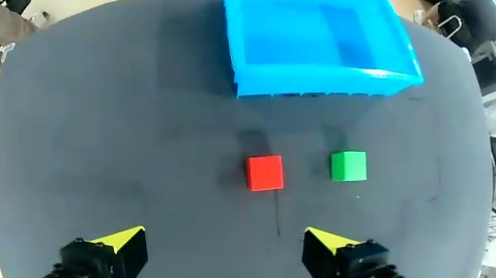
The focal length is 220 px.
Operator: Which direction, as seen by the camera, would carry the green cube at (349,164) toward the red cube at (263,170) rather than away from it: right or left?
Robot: left
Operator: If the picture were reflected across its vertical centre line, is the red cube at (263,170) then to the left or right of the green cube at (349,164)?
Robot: right
